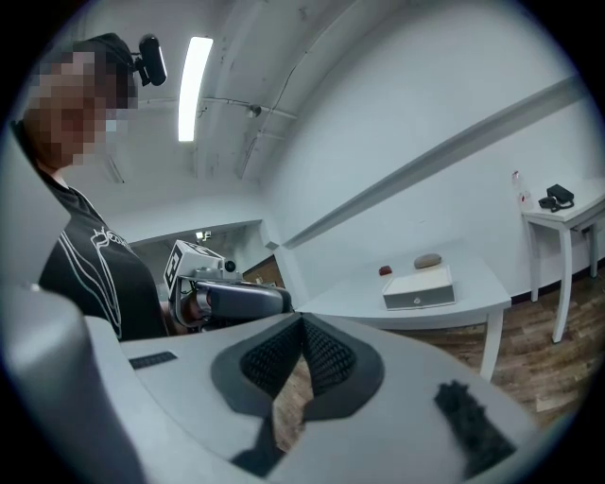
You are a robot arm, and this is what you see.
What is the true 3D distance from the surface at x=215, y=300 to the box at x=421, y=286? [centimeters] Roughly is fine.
54cm.
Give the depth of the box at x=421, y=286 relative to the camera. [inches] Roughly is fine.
15in.
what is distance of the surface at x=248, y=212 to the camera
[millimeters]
2662mm.
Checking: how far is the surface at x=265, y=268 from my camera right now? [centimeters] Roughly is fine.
404cm.
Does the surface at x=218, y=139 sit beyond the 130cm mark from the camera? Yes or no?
Yes.
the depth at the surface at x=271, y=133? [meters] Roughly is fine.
1.96m.
